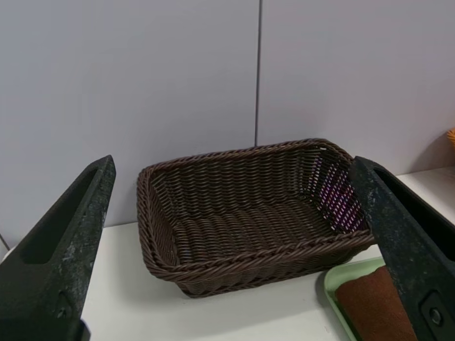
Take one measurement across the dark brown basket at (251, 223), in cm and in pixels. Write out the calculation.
Real span: about 18.8 cm
Edges: (239, 150), (265, 283)
Apparent span = sqrt((265 - 239)^2 + (283 - 150)^2) = 136 px
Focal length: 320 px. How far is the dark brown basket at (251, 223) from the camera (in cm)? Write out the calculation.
Distance = focal length * real span / apparent span = 320 * 18.8 / 136 = 44.2 cm
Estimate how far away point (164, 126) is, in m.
0.431
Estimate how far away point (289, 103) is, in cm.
44.7
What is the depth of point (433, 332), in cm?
7.5
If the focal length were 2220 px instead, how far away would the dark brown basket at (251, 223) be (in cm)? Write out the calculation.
Distance = focal length * real span / apparent span = 2220 * 18.8 / 136 = 306.9 cm
